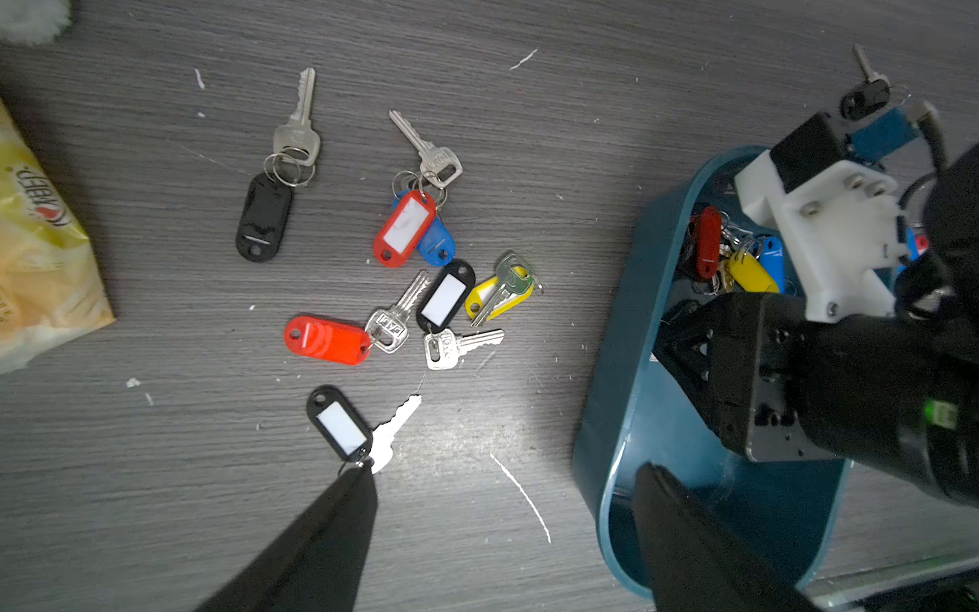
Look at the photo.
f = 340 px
Shifting the black tag located at (270, 196) onto where the red tag located at (409, 222) is means going, along the camera's axes, 0.08 m right, 0.01 m down and 0.01 m forward.
The horizontal direction the silver key located at (440, 158) must move in the image to reach the black tag located at (270, 196) is left.
